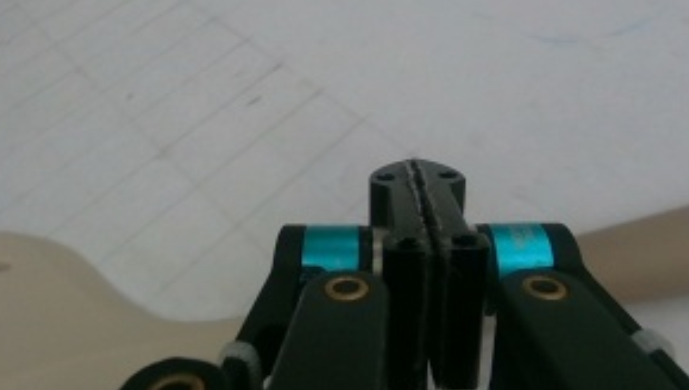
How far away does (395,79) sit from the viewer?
16.1cm

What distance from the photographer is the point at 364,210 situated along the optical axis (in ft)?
0.448

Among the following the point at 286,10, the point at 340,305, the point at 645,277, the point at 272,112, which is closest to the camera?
the point at 340,305

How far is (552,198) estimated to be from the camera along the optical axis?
0.429 ft

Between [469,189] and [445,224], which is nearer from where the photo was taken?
[445,224]

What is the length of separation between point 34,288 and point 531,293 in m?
0.114

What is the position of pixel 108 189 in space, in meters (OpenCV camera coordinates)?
(-0.069, -0.002, 0.152)

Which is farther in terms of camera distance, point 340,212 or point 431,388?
point 340,212

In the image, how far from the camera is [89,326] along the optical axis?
11.2cm

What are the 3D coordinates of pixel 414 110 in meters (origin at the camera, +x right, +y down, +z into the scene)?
(0.021, -0.025, 0.153)

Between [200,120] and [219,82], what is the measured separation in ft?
0.055

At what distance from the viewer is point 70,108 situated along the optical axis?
17.4 cm

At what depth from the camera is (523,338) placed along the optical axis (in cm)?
6.1

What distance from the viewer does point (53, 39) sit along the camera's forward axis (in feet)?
0.647

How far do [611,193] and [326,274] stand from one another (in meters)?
0.092

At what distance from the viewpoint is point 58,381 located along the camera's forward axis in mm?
103

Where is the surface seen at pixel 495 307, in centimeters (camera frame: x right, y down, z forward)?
(2.2, 1.7, 7.6)

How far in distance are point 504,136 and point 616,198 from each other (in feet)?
0.108

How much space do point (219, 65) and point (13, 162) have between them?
71mm

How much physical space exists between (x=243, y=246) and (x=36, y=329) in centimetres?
4.9

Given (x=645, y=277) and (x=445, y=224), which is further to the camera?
(x=645, y=277)

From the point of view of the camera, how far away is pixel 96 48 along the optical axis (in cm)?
19.0

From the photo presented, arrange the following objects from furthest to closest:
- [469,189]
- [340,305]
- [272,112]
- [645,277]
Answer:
[272,112] > [469,189] > [645,277] > [340,305]
